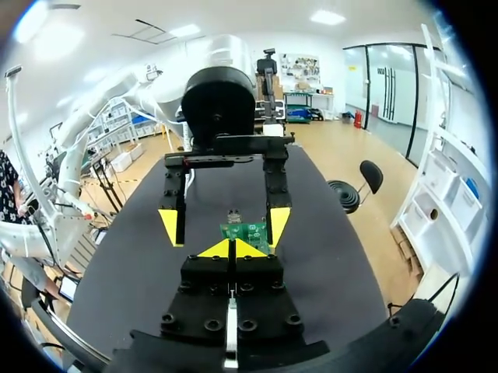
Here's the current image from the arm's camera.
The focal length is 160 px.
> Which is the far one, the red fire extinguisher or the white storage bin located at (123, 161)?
the red fire extinguisher
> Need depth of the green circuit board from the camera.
19.9 cm
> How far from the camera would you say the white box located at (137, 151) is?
293.4 cm
